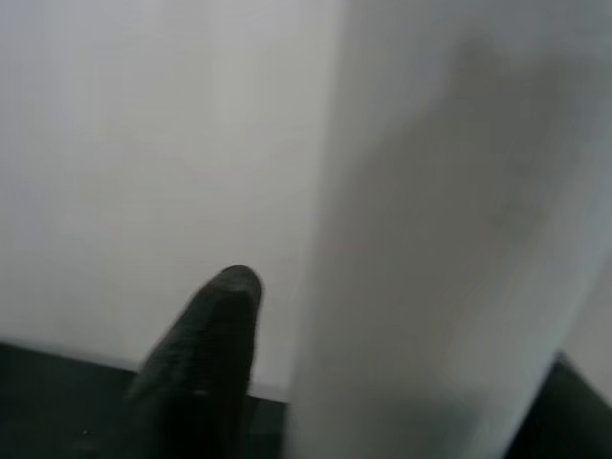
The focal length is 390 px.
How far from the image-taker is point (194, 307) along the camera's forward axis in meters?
0.078

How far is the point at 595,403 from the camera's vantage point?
6.5cm

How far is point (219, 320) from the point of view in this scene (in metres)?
0.074

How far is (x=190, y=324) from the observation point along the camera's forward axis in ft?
0.228

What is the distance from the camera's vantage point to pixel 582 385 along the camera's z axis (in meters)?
0.067
